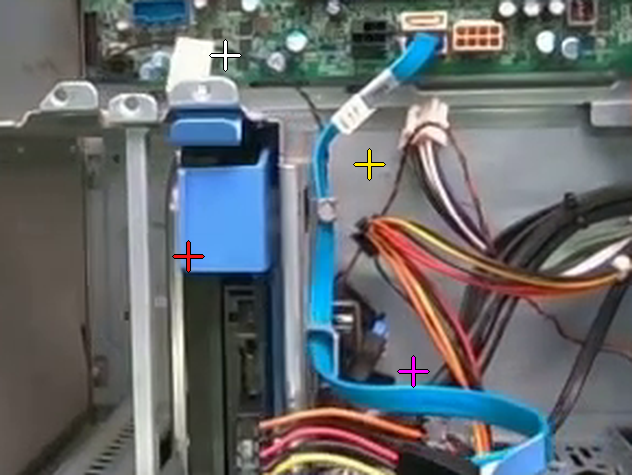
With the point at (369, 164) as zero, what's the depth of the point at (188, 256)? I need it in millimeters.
About -147 millimetres.
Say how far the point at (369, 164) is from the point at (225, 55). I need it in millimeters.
Best guess: 75 millimetres.
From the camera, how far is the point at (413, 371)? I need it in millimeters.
376 millimetres from the camera.
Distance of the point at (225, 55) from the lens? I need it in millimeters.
352 millimetres or so.
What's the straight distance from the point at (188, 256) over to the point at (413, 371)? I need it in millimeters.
About 183 millimetres apart.
